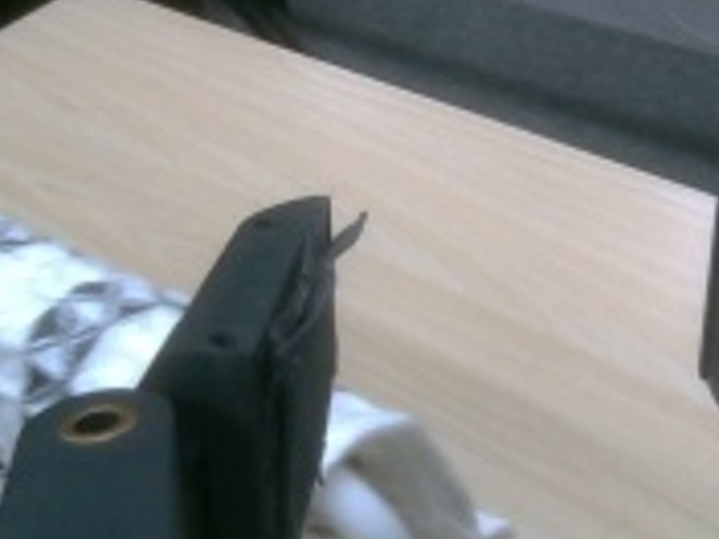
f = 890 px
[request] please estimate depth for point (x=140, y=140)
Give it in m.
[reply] Approx. 0.518 m
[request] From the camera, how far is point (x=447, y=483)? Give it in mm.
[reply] Approx. 163 mm
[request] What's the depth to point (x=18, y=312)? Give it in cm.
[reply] Approx. 16.1 cm
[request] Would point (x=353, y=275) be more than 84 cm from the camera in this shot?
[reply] No
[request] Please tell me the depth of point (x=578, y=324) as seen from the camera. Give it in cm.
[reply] Approx. 38.5 cm
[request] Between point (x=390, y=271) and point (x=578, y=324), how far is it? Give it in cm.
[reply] Approx. 9.2 cm
